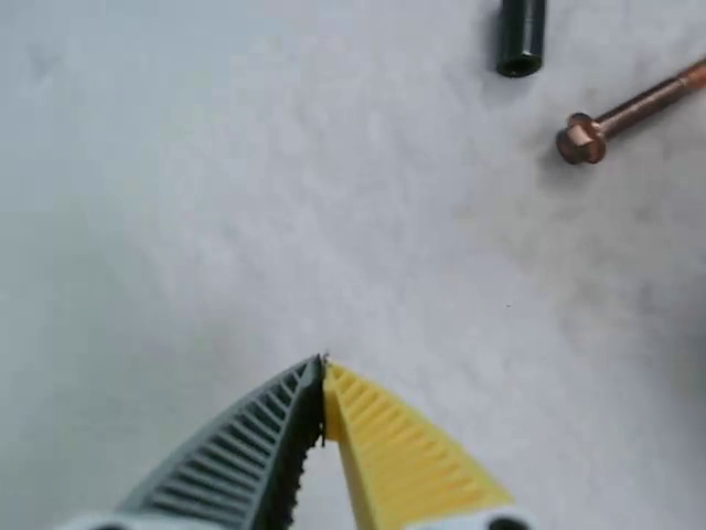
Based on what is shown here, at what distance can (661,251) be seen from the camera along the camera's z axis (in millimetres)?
187

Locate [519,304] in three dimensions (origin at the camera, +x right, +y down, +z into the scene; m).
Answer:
(0.064, 0.015, 0.195)

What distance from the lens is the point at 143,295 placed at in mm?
226

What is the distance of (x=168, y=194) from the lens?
228mm

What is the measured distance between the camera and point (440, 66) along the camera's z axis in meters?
0.210

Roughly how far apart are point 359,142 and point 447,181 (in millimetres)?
41

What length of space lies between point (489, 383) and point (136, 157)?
0.612ft

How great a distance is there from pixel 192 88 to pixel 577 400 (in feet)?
0.694

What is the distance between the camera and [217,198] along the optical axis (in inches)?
8.79

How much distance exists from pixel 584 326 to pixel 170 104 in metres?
0.204

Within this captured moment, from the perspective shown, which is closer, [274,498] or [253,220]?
[274,498]

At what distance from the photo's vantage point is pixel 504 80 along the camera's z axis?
0.669ft

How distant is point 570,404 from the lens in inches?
7.41

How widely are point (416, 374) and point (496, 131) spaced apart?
0.339 feet

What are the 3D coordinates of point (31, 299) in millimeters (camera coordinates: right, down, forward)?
(-154, 16, 238)

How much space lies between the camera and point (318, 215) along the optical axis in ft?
0.701

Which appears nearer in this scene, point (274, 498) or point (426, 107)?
point (274, 498)

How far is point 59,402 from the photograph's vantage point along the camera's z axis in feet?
0.755

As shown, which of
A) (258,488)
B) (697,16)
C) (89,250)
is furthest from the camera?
(89,250)

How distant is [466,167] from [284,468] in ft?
0.484

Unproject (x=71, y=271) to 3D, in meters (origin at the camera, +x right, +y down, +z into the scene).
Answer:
(-0.133, 0.002, 0.235)

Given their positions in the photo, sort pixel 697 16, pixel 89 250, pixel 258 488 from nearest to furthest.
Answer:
pixel 258 488, pixel 697 16, pixel 89 250
